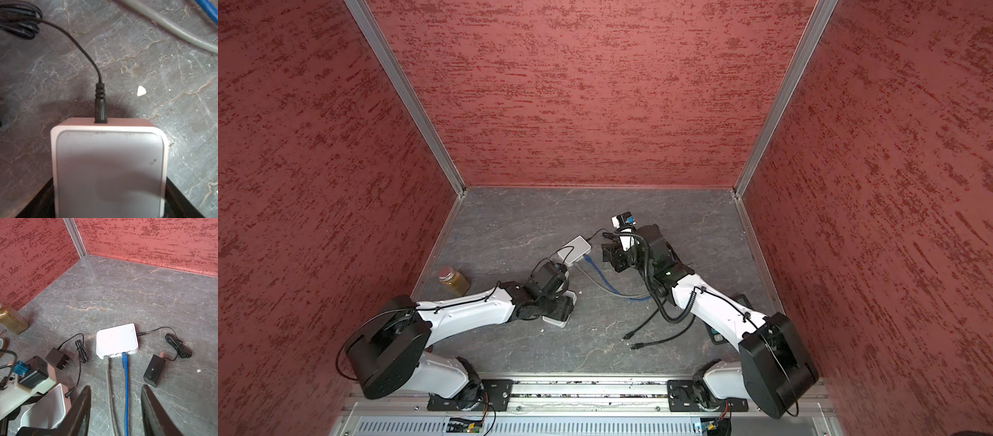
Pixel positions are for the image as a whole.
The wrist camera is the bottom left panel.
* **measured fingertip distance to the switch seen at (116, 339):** 222 millimeters
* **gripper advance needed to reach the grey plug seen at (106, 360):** 165 millimeters
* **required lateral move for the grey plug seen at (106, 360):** left
